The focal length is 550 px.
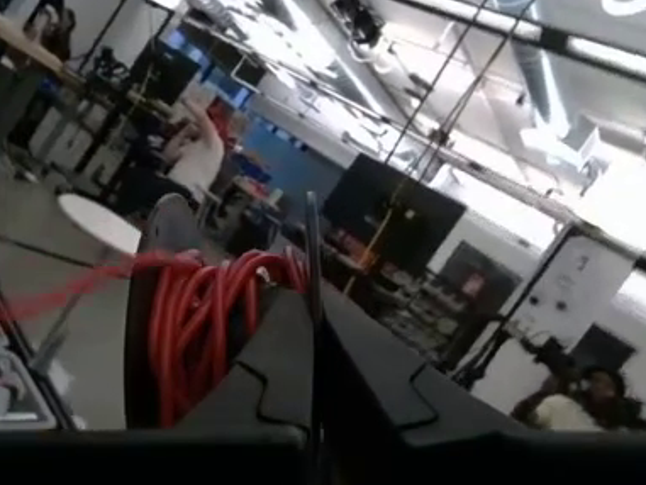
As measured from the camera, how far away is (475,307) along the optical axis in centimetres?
509.7

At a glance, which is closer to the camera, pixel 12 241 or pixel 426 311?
pixel 12 241

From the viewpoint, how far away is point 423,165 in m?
5.22

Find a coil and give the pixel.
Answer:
(207, 317)

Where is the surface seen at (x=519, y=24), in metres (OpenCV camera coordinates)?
(0.928, -1.040, 2.692)

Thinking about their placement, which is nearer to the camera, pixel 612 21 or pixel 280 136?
pixel 612 21

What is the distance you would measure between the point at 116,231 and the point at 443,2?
2117 millimetres

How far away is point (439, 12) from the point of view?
299.1 cm

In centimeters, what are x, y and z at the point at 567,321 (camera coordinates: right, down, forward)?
(178.6, 57.9, 430.7)

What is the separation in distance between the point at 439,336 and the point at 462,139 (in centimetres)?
179.4

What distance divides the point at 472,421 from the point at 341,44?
17.429 feet

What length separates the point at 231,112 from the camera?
16.683 feet

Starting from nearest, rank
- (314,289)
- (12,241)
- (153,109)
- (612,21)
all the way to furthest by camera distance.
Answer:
(314,289)
(12,241)
(612,21)
(153,109)

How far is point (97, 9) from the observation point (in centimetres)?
462.6

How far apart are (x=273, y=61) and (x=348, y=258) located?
9.996ft

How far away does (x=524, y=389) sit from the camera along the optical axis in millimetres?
3296

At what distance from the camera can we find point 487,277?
512.9 centimetres

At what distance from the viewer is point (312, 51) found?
507.1 cm
